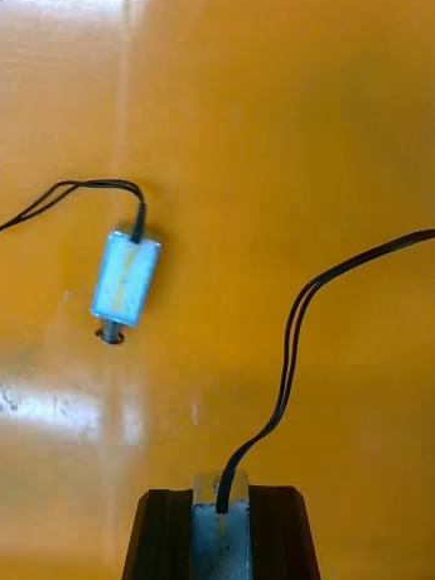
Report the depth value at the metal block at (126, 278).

4.3 inches

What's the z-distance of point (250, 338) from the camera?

5.0 inches

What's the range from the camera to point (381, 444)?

5.6 inches

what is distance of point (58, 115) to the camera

4.2 inches

